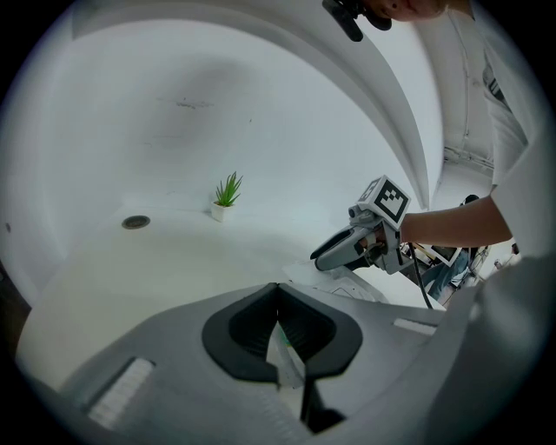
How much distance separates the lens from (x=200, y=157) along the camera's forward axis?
0.983ft

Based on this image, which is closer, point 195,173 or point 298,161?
point 195,173

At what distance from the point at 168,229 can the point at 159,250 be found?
0.255 ft

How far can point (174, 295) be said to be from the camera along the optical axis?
129 mm

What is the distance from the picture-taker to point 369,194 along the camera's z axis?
194mm

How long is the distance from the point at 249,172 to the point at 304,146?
21.1 centimetres

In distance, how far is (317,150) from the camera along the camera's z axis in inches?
17.29

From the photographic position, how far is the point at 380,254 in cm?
19.1

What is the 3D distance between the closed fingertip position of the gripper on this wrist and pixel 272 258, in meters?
0.163

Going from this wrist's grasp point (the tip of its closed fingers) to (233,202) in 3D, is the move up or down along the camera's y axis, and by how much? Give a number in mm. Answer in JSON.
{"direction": "up", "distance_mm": 106}

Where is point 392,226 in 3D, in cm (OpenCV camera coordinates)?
(17.2, 0.9, 16.1)

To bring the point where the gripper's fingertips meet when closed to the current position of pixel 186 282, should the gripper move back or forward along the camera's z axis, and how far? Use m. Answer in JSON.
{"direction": "forward", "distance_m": 0.045}

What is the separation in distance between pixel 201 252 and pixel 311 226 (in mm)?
399

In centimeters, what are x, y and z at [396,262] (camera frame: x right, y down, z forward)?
(20.3, 7.1, 17.3)

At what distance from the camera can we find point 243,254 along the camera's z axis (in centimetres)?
25.4

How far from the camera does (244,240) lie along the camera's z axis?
0.987 feet

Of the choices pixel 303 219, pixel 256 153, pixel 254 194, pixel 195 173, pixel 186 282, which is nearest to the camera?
pixel 186 282

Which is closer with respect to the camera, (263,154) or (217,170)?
(217,170)

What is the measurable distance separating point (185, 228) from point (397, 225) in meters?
0.409

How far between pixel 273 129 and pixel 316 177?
24.3 cm

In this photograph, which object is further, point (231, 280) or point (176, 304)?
point (231, 280)

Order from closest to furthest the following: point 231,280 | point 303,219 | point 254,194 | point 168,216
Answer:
point 231,280, point 168,216, point 254,194, point 303,219

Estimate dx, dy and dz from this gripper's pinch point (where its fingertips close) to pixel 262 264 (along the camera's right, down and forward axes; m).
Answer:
(-0.037, 0.031, 0.134)

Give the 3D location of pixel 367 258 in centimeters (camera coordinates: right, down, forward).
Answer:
(17.7, 7.5, 22.3)

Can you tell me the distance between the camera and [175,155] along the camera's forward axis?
26.8 centimetres

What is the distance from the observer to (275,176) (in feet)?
1.366

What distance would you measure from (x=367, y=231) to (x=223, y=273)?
0.240 m
